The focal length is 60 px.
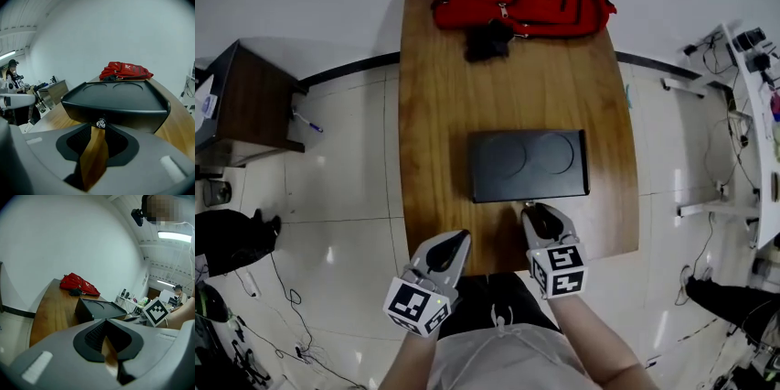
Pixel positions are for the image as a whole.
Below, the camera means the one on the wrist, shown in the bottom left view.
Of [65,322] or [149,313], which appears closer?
[149,313]

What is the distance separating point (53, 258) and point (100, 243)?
747 millimetres

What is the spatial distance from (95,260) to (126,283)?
127.9 cm

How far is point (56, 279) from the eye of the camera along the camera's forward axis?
66.5 centimetres

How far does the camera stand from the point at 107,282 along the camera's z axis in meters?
1.203

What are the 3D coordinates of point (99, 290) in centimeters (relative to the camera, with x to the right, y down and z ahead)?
(4.2, -4.3, 117.2)

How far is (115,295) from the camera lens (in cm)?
156.8

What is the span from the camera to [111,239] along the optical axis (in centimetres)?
84.7

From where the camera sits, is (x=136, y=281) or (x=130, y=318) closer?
(x=130, y=318)

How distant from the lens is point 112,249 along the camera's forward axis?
0.945 m

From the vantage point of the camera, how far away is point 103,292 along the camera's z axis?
4.092ft

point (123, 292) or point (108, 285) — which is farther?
point (123, 292)

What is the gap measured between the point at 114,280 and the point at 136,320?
1241 millimetres

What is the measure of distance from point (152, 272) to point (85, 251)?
4236mm

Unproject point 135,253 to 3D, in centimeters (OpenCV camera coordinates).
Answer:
(116.0, -125.0, 138.3)

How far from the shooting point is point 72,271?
0.768m

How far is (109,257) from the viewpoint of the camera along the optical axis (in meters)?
1.001
